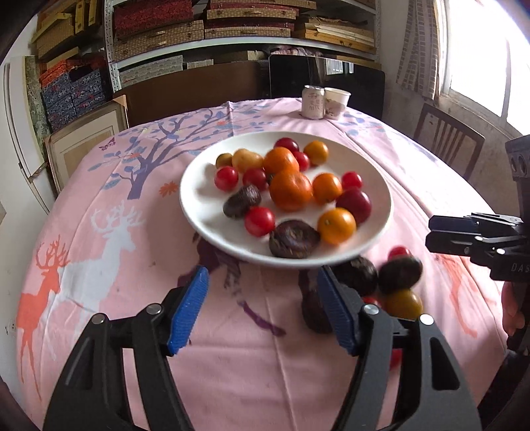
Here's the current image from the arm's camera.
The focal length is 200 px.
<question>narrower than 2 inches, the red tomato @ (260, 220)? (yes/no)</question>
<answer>Yes</answer>
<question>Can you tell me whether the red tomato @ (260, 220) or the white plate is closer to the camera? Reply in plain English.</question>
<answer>In the comparison between the red tomato @ (260, 220) and the white plate, the closer to the camera is the red tomato.</answer>
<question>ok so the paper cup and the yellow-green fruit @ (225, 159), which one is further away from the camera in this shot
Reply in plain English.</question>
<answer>In this photo, of the paper cup and the yellow-green fruit @ (225, 159), the more distant one is the paper cup.</answer>
